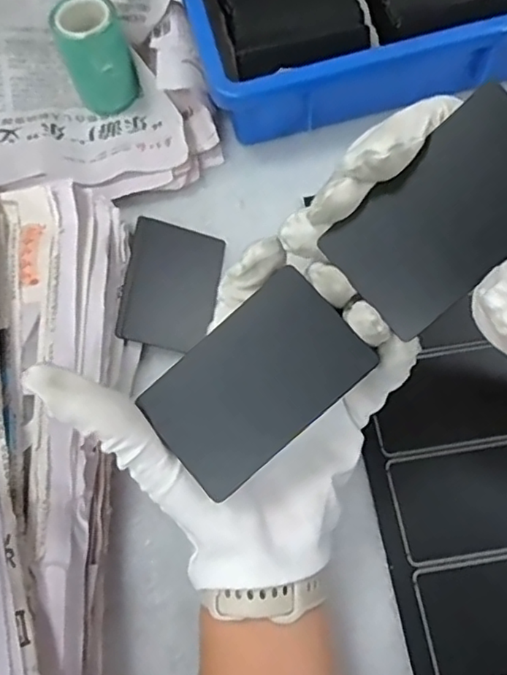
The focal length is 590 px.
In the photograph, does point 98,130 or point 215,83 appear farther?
point 98,130

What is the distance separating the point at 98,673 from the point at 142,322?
0.189 m

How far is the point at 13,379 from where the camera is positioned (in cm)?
30.4

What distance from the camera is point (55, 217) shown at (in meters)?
0.346

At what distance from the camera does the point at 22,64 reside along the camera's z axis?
427 mm

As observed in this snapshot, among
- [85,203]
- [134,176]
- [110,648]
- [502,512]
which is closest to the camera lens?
[110,648]

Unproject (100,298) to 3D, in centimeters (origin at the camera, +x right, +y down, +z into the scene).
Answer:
(-8.9, -2.2, 33.9)

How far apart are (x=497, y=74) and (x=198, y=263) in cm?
24.4

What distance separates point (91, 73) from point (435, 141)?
0.886 feet

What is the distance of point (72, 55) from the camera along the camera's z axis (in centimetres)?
39.4

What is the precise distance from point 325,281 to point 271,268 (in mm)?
26

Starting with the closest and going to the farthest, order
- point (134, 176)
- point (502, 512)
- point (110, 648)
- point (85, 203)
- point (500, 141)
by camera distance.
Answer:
1. point (500, 141)
2. point (110, 648)
3. point (502, 512)
4. point (85, 203)
5. point (134, 176)

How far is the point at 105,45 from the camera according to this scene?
39.0 centimetres

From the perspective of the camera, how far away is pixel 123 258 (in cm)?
36.3

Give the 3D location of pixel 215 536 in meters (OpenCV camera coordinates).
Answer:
(-0.016, 0.083, 0.242)

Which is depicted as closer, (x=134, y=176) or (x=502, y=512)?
(x=502, y=512)

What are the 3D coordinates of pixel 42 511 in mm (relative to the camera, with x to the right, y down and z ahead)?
(-103, 84, 282)

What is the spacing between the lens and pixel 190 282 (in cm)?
38.1

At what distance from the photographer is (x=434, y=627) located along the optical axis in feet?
1.030

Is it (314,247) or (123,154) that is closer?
(314,247)

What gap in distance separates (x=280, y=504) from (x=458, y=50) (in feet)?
1.039

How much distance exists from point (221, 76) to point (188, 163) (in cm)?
6.1

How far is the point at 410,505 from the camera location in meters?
0.324
